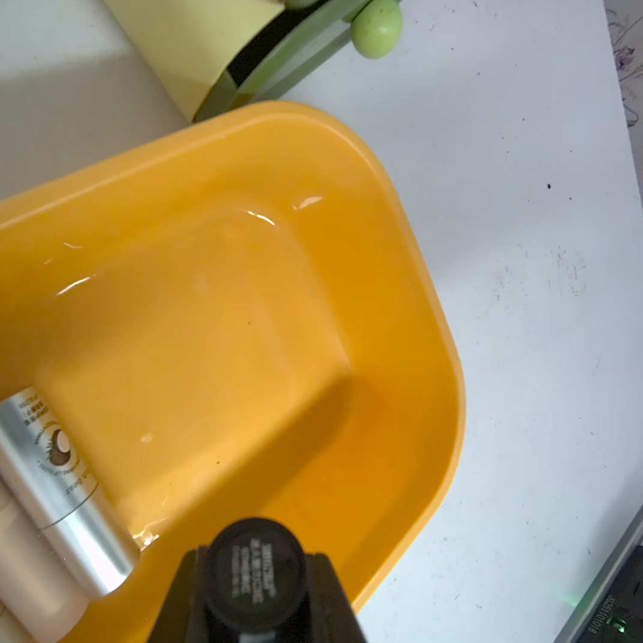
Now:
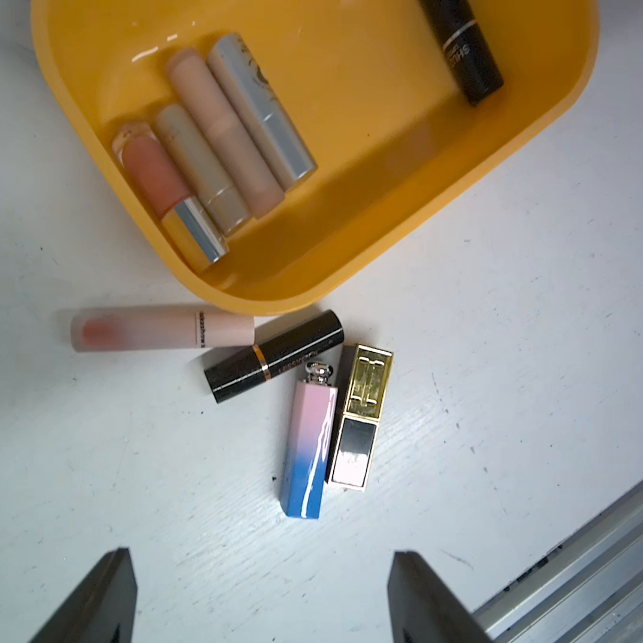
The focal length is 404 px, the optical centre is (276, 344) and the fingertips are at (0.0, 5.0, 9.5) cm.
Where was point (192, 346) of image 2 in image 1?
out of view
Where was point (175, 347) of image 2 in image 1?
out of view
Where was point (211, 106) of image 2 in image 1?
out of view
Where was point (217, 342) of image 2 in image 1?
out of view
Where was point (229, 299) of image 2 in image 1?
out of view
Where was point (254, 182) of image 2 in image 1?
[43, 600]
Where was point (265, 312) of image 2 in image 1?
out of view
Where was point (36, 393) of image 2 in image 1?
out of view
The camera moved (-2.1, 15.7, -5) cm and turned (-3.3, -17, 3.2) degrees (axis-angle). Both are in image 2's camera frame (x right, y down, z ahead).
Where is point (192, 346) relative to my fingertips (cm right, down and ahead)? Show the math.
Same point in image 1: out of view, so can't triangulate
Depth ~ 21.3 cm
Right of the camera = (x - centre x) * depth / focal length = (192 - 276) * 21.3 / 404 = -4.4 cm
Down from the camera = (y - centre y) * depth / focal length = (346 - 344) * 21.3 / 404 = 0.1 cm
From the fingertips = (right, down, depth) - fingertips = (-4.4, 0.1, 21.3) - (0.0, 5.0, 9.5) = (-4.4, -4.9, 11.8) cm
Between the fingers? no
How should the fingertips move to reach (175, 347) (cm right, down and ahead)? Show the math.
Same point in image 1: out of view, so can't triangulate
Depth ~ 21.2 cm
Right of the camera = (x - centre x) * depth / focal length = (175 - 276) * 21.2 / 404 = -5.3 cm
Down from the camera = (y - centre y) * depth / focal length = (347 - 344) * 21.2 / 404 = 0.2 cm
From the fingertips = (right, down, depth) - fingertips = (-5.3, 0.2, 21.2) - (0.0, 5.0, 9.5) = (-5.3, -4.8, 11.7) cm
Between the fingers? no
